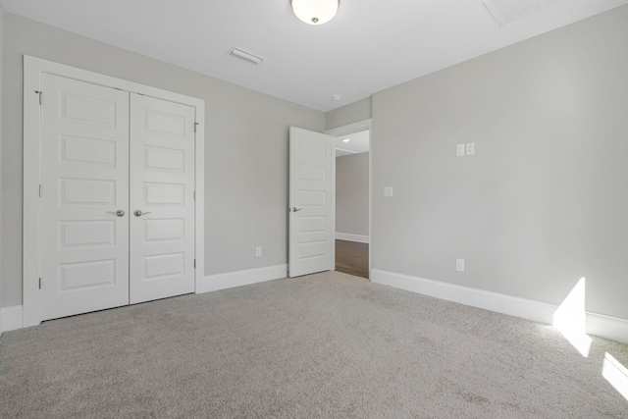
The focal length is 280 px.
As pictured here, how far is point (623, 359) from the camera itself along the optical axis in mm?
1886

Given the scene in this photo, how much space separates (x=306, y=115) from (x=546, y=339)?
3.82 metres

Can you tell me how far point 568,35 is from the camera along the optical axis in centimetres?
238

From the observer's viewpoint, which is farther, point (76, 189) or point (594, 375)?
point (76, 189)

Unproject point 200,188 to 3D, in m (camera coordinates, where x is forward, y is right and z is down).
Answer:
(3.29, -1.33, -0.24)

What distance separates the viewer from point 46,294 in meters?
2.44

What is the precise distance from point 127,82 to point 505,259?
4.11 metres

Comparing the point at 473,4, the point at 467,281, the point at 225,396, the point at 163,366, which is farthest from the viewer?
the point at 467,281

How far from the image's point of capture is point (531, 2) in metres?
2.11

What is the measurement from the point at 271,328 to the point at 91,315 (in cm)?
169

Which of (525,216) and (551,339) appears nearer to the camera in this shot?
(551,339)

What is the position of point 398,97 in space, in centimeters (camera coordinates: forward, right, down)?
(356, 108, -142)

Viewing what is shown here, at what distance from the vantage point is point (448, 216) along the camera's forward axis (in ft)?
10.3

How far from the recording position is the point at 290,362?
6.01 feet

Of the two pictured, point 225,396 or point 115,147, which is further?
point 115,147

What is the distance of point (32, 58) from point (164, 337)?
2.56 meters

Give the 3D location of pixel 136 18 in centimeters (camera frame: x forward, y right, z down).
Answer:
(233, -147, -159)

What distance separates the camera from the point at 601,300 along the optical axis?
2240 mm

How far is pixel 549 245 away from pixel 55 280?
14.3 ft

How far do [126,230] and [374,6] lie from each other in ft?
9.86

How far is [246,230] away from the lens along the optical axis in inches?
146

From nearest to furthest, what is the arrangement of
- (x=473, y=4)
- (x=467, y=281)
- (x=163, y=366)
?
(x=163, y=366), (x=473, y=4), (x=467, y=281)

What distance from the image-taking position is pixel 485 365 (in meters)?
1.81
